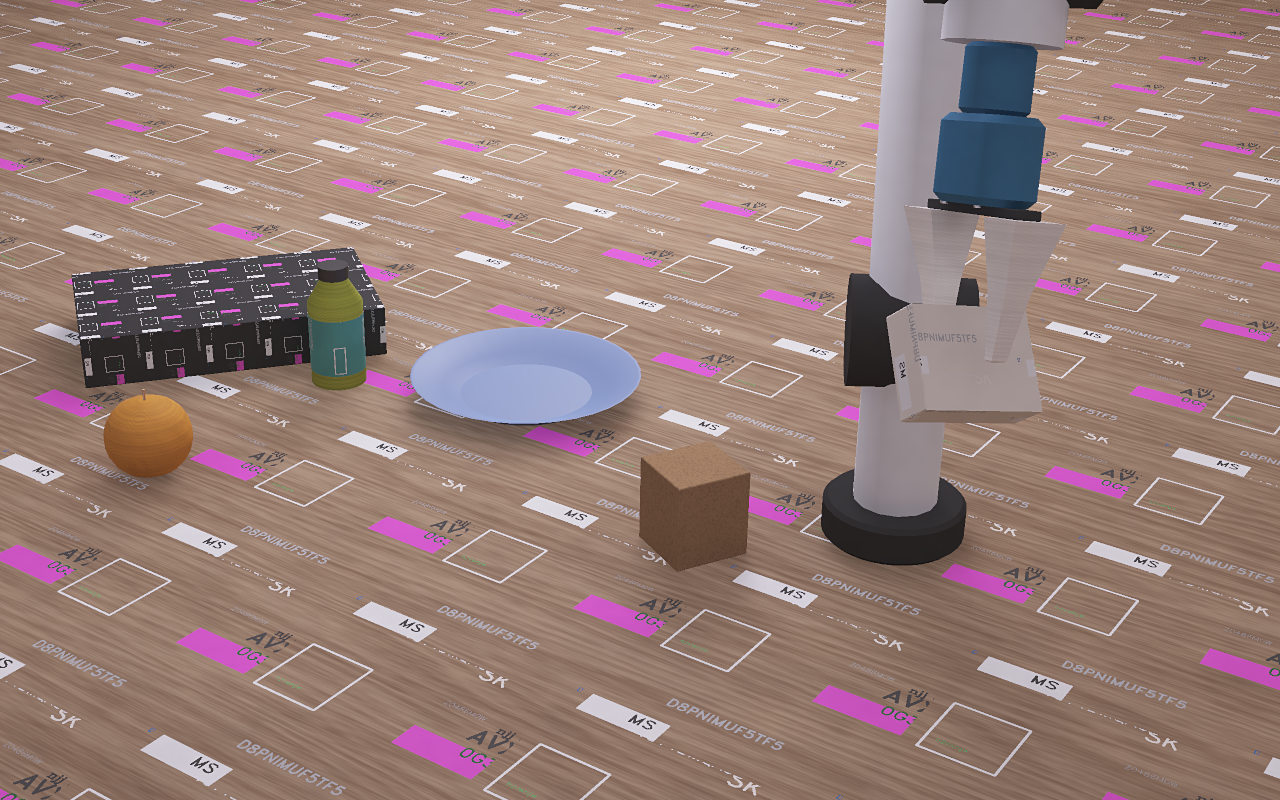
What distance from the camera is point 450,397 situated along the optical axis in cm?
177.6

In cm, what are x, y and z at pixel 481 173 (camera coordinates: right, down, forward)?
(-21.4, -30.6, 242.7)

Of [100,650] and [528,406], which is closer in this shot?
[100,650]

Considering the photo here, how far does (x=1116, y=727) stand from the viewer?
4.308 ft

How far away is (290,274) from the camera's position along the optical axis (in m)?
1.94

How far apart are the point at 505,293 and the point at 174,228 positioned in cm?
46.3

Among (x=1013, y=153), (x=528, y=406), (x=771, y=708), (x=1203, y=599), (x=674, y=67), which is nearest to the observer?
(x=1013, y=153)

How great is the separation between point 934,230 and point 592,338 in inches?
31.54

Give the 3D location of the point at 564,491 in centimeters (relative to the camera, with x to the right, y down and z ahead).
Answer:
(-6.8, 8.3, 162.2)

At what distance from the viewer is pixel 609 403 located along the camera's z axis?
174.4 cm

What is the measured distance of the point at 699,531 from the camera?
1493 millimetres

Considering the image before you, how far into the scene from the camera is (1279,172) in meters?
2.49

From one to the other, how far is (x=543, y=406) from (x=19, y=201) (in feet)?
2.98

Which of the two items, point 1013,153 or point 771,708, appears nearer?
point 1013,153

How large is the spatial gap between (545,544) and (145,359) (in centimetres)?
52.1

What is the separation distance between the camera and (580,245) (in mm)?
2187

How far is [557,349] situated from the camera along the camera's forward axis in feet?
6.15
